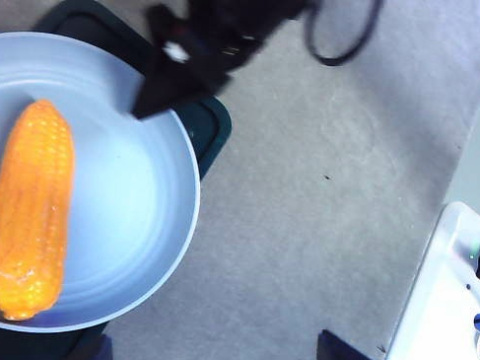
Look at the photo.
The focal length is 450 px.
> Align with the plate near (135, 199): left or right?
left
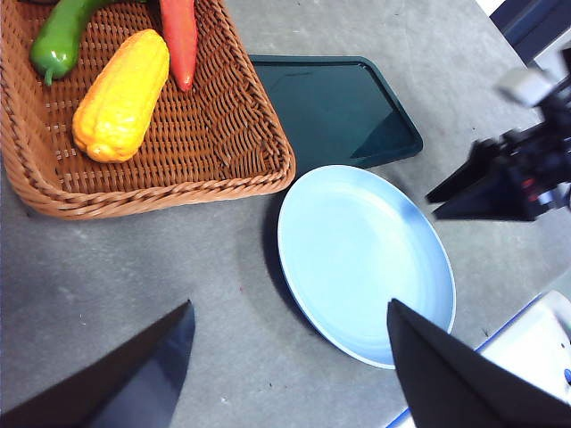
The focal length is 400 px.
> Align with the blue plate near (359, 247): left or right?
right
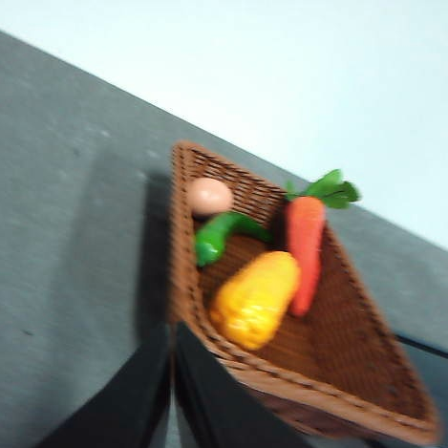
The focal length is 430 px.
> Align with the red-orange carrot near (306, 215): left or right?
right
